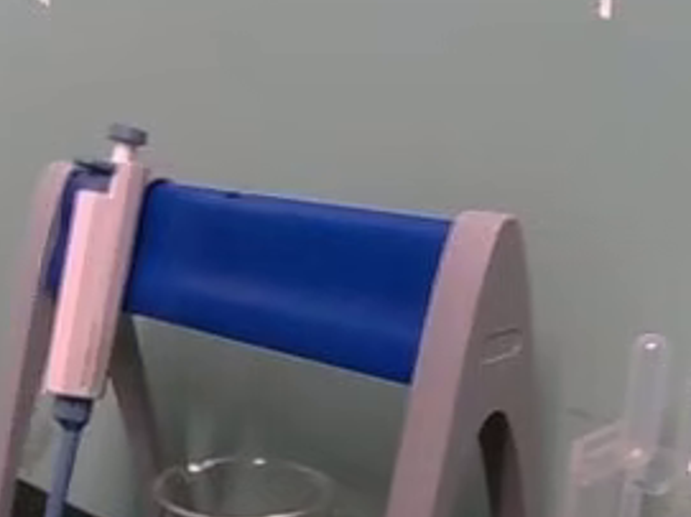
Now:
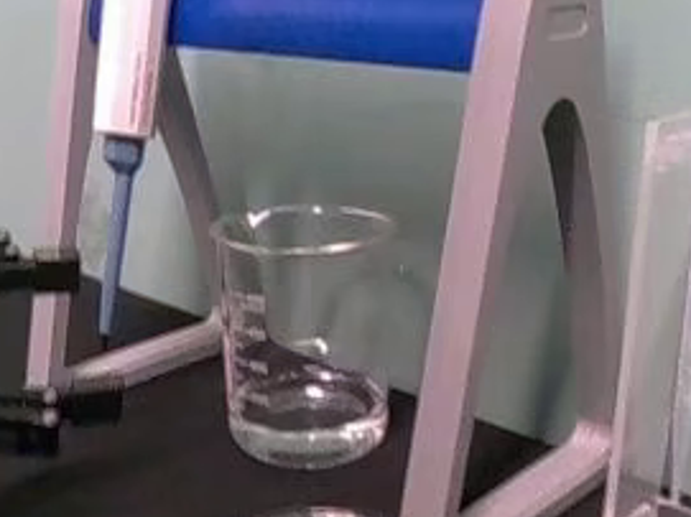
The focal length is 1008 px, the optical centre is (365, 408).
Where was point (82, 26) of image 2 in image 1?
[40, 284]
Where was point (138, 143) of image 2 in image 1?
[88, 403]
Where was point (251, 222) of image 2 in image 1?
[192, 472]
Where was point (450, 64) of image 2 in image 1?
[393, 374]
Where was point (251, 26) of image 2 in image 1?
[205, 309]
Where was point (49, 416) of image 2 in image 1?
out of view
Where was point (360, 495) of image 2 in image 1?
out of view
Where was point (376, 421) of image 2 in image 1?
out of view
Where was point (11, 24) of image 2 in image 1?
out of view
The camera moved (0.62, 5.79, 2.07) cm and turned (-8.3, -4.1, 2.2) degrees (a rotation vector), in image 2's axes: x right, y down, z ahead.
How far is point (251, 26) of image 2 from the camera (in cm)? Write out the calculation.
Same point in image 1: (205, 309)
Lens distortion: small
With the camera's turn undone = (205, 309) rotated by (8.3, 4.1, -2.2) degrees = (269, 165)
Disparity in y = 165 - 26 = 139 px
Pixels from centre = 165 - 408 = -243 px
Depth = (focal length · move down - pixels from centre · move ahead) / disparity = (1008 · 5.79 - (-243) · 2.07) / 139 = (5836.32 - (-503.01)) / 139 = 6339.33 / 139 = 45.6 cm
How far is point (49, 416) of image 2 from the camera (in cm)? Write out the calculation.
Same point in image 1: out of view, so can't triangulate
Estimated depth ≈ 33.2 cm
